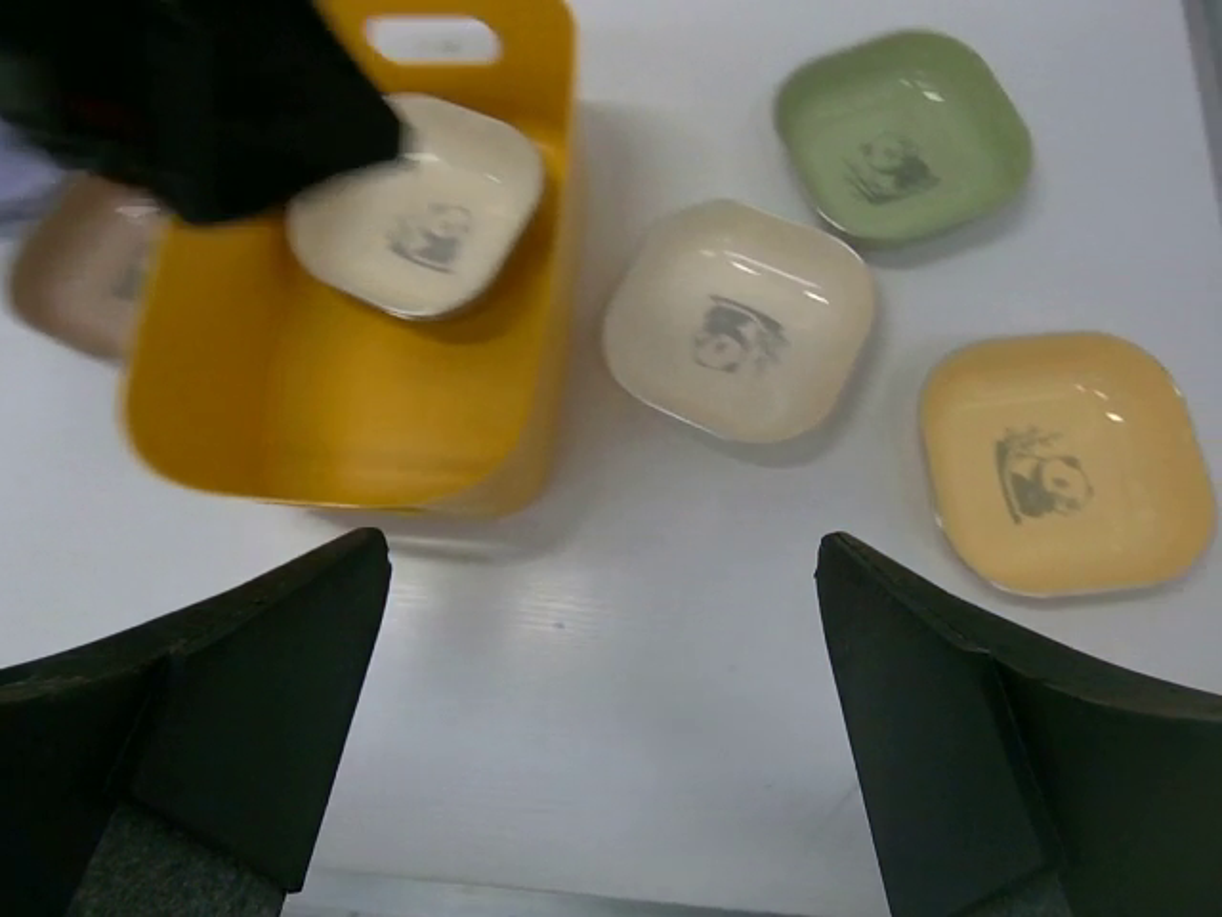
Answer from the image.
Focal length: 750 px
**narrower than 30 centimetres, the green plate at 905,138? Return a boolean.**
true

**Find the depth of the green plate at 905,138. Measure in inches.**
about 19.6 inches

